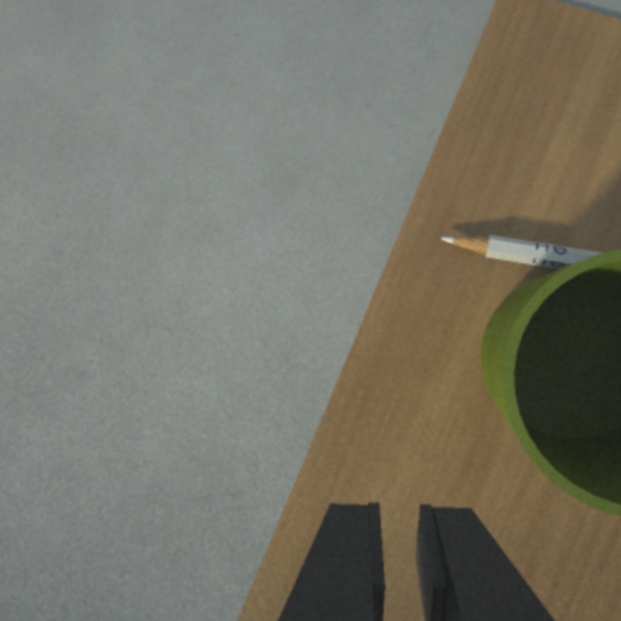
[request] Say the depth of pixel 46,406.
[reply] 28.5 cm
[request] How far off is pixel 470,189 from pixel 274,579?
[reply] 19.3 cm
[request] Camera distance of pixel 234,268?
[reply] 26.3 cm
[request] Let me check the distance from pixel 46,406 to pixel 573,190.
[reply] 26.8 cm
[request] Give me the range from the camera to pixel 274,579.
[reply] 25.4 cm
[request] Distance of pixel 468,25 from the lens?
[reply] 23.9 cm
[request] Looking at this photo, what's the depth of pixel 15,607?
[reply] 28.7 cm
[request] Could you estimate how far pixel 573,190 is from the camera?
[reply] 22.5 cm
